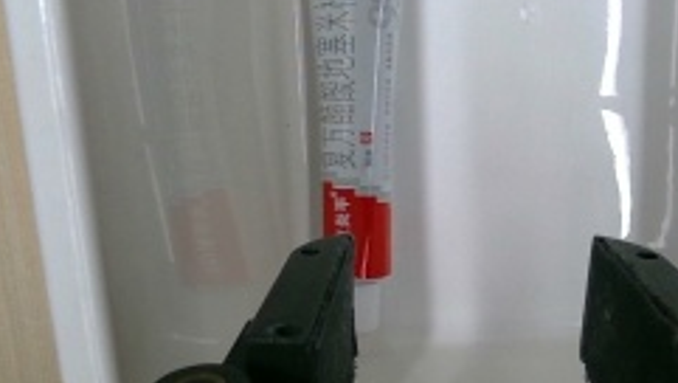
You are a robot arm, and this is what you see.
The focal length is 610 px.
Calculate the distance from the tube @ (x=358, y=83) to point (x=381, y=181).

Roughly 0.030 m.

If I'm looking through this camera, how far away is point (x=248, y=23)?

I'd say 0.199 m.

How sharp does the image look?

Slightly blurry and low-resolution

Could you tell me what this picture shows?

A silver and red tube with Chinese writing and a white cap lies in a shiny white container, with two dark gripper fingers in front of it.

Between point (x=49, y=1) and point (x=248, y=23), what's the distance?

Approximately 0.062 m.

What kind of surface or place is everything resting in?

It's the inside of a glossy white tray or bin.

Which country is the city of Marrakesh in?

Morocco

